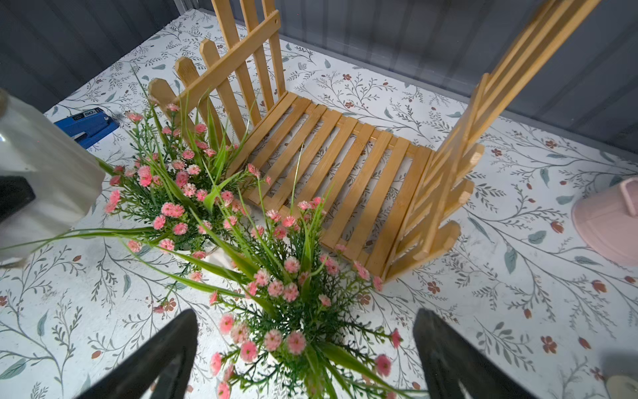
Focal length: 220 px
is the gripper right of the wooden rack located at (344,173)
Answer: Nope.
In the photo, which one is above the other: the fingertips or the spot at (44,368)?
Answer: The fingertips.
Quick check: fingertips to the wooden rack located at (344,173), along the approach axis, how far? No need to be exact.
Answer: 27 cm.
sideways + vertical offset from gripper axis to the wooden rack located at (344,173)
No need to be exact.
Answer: 5 cm right; 4 cm down.
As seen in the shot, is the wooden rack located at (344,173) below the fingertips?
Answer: Nope.
